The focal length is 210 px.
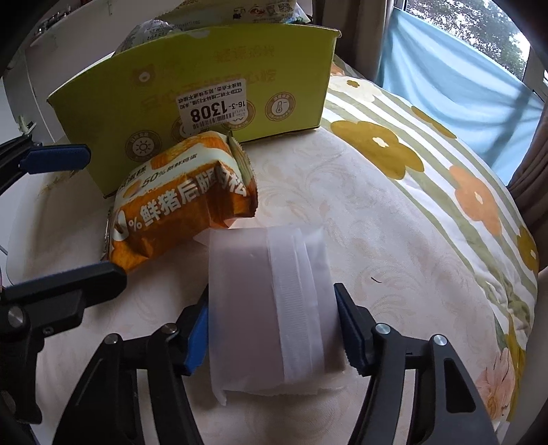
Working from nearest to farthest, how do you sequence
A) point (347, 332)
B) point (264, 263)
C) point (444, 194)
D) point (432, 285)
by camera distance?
point (347, 332), point (264, 263), point (432, 285), point (444, 194)

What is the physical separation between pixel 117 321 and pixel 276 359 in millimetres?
115

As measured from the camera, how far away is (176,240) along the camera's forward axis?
11.7 centimetres

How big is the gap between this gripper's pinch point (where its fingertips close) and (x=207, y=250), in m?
0.06

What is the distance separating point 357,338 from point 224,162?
10.7 cm

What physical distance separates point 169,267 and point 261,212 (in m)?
0.08

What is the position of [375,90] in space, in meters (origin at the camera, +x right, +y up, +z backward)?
(0.488, 0.690, -0.751)

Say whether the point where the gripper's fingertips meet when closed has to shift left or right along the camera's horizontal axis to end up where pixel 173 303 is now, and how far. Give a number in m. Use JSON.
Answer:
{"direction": "left", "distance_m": 0.066}

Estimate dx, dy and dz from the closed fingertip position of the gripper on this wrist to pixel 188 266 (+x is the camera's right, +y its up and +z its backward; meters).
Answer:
(-0.059, 0.014, -0.004)

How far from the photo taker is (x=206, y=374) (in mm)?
97

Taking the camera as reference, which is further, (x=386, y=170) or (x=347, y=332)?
(x=386, y=170)

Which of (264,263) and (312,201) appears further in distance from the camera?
(312,201)

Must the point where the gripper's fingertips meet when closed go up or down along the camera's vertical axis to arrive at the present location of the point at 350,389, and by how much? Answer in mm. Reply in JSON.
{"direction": "down", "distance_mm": 56}

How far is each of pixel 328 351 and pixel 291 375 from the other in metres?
0.02

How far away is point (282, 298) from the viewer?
0.09 metres

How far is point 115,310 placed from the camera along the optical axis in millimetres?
112

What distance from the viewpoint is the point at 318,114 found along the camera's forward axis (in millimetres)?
199

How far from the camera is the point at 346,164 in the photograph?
0.625ft

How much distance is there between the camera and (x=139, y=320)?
0.11 meters

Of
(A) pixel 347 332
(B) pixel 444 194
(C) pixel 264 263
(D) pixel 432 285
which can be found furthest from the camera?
(B) pixel 444 194

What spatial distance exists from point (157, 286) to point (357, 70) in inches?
63.56

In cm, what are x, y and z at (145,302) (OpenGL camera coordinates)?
(-8.8, -4.7, -11.8)

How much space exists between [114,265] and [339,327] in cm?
10.2

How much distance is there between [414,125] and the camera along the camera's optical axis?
2.053ft

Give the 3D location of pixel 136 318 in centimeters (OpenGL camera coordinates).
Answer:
(-9.4, -5.7, -11.1)

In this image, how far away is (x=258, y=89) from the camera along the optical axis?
14.4 centimetres

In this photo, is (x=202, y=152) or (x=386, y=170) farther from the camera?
(x=386, y=170)
